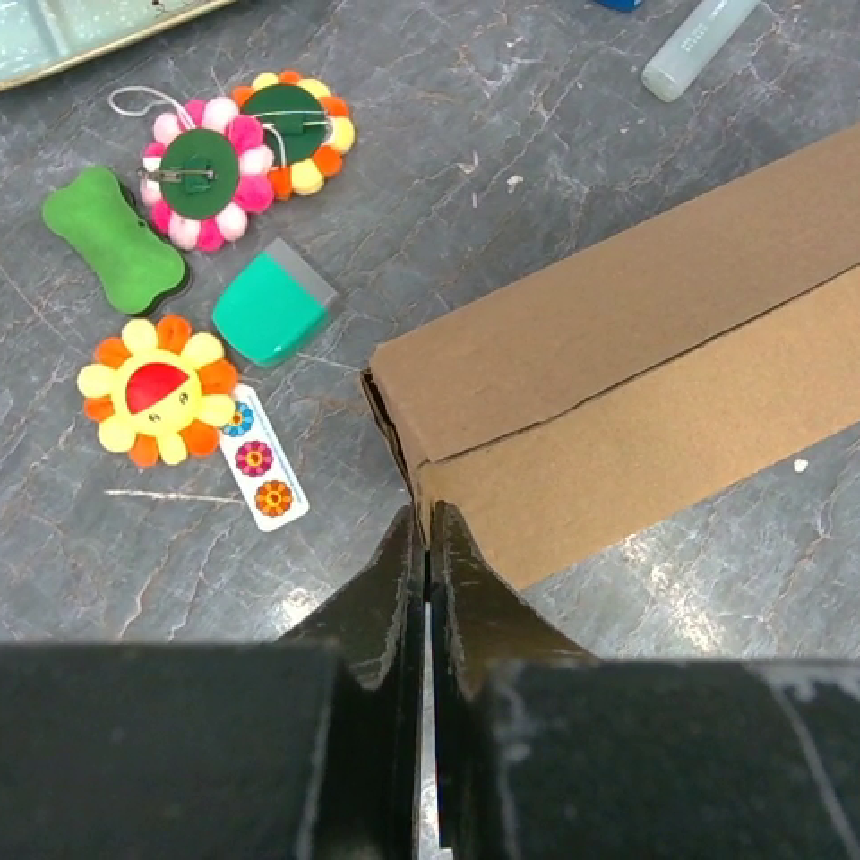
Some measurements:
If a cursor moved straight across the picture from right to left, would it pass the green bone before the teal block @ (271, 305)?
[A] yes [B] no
B
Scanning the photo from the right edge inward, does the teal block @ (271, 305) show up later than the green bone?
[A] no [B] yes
A
